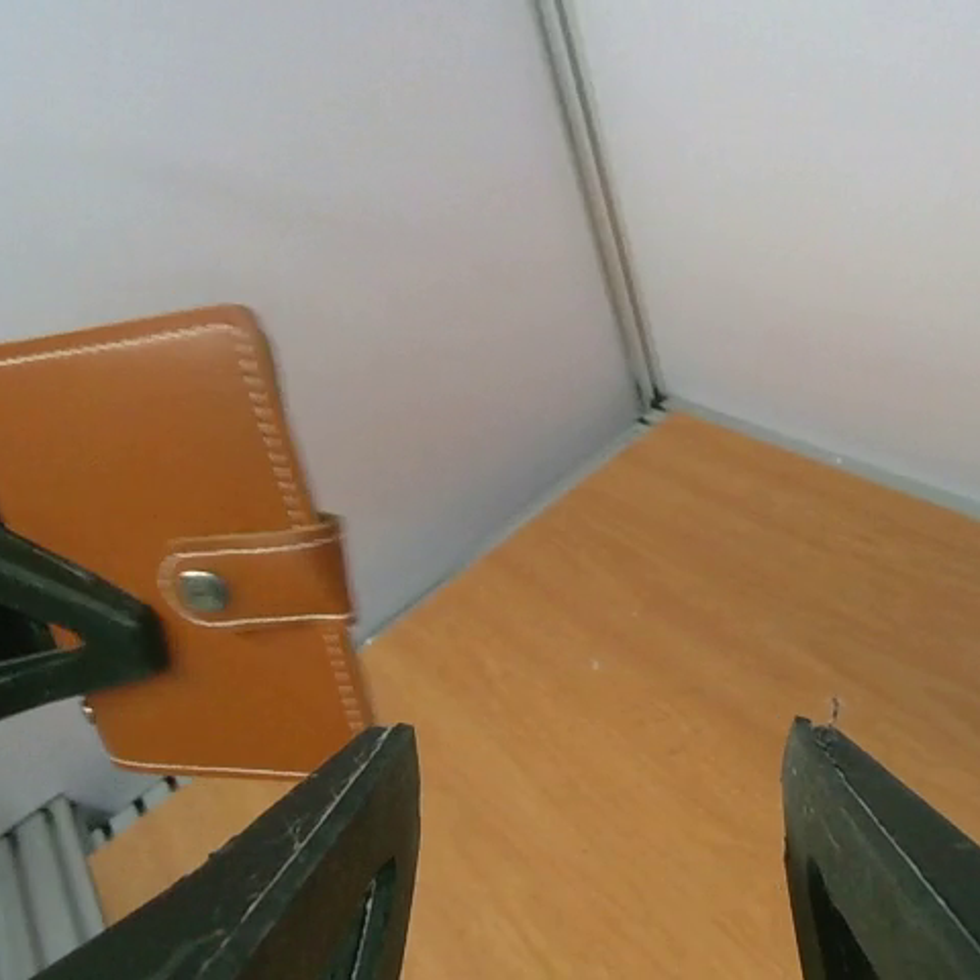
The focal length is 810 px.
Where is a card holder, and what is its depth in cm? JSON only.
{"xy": [131, 444], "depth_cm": 15.6}
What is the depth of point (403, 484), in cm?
81.9
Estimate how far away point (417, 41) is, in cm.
68.1
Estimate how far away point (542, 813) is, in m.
0.574
